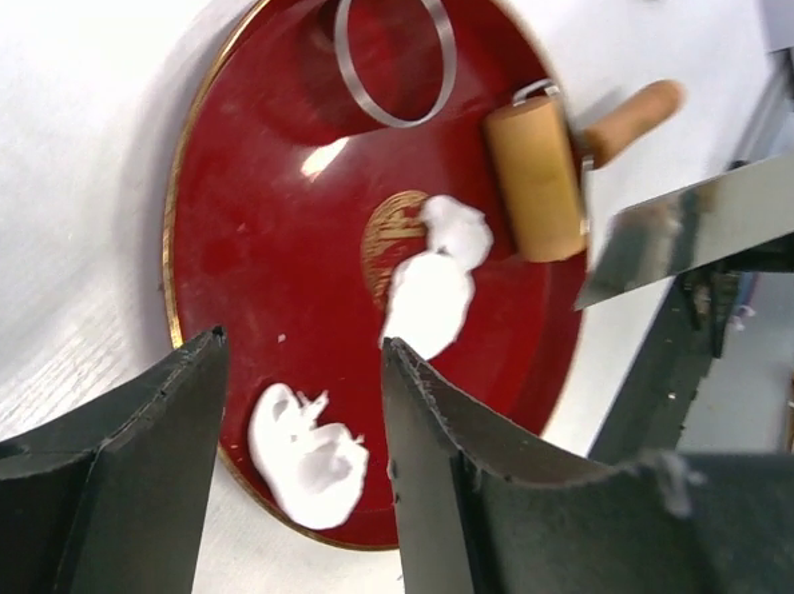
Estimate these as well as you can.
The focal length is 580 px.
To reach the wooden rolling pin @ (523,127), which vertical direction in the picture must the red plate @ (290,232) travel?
Up
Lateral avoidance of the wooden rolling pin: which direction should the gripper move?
Left
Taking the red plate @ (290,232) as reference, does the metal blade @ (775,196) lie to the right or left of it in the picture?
Right
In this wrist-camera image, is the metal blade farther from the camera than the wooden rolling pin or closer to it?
Closer
